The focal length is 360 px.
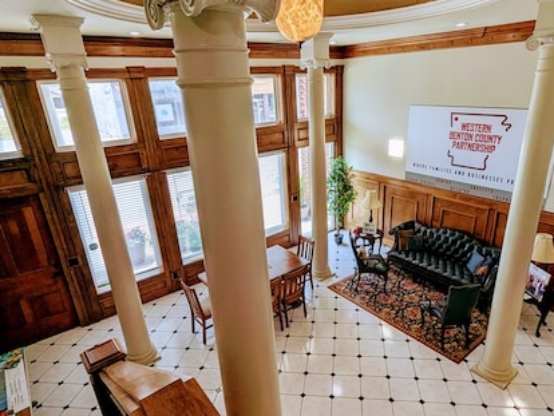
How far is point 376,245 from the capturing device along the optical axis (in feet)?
23.8

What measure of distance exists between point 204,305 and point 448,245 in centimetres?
395

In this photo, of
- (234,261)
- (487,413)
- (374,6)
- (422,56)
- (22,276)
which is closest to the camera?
(234,261)

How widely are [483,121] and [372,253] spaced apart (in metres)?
2.99

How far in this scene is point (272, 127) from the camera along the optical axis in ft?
21.1

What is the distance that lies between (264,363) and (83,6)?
306 cm

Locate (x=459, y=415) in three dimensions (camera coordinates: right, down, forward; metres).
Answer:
(1.88, 2.12, 3.43)

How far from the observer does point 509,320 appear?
3504 mm

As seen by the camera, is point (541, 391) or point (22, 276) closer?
point (541, 391)

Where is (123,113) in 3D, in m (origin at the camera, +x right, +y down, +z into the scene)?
(-2.13, -1.33, 5.28)

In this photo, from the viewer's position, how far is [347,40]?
589 centimetres

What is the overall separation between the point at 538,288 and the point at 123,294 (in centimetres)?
515

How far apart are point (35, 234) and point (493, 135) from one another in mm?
6446

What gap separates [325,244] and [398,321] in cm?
176

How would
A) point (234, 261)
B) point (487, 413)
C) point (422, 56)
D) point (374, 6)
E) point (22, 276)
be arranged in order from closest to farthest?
point (234, 261), point (487, 413), point (374, 6), point (22, 276), point (422, 56)

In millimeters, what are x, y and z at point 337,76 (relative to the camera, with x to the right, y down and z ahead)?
(1252, -2603, 7055)

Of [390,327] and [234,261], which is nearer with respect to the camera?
[234,261]

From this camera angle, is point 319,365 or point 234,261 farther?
point 319,365

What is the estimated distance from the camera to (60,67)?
3.45 metres

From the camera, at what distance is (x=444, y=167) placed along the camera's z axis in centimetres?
574

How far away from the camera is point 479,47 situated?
194 inches

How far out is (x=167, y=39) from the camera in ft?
16.9

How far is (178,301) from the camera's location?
19.2 ft
